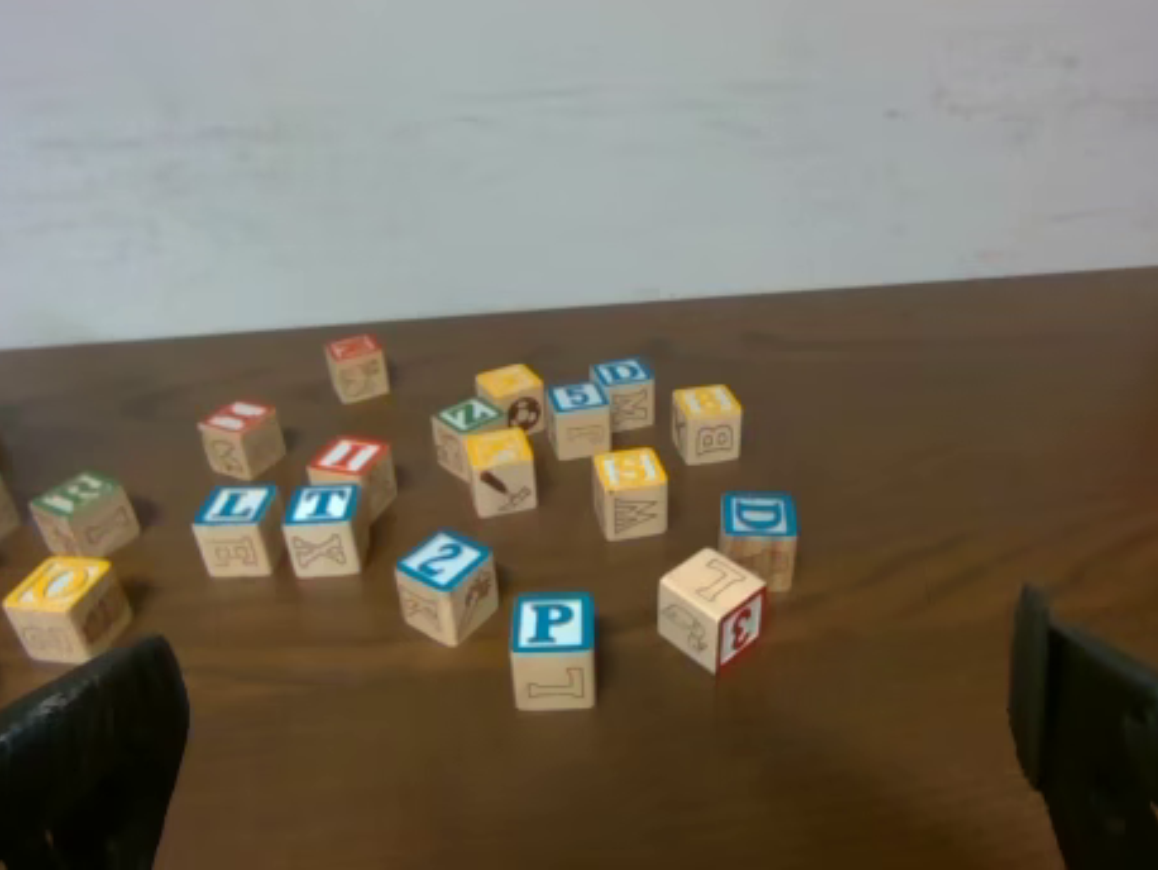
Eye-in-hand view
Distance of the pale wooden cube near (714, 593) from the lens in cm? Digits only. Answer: 30.9
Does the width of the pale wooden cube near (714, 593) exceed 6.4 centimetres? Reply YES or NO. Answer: NO
